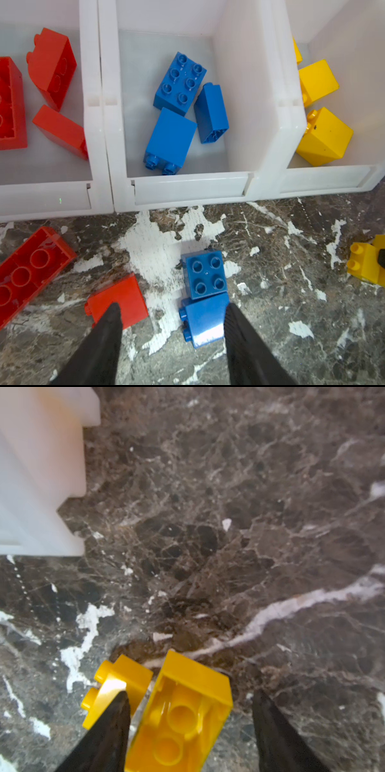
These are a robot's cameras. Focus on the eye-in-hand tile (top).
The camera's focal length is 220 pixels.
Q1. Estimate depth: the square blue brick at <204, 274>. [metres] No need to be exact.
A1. About 0.18m

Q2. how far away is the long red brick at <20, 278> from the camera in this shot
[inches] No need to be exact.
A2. About 6in

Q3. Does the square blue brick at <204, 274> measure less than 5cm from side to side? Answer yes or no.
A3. Yes

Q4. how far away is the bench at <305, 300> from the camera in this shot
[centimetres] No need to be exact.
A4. About 21cm

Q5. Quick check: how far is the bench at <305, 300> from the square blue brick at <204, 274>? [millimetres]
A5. About 115mm

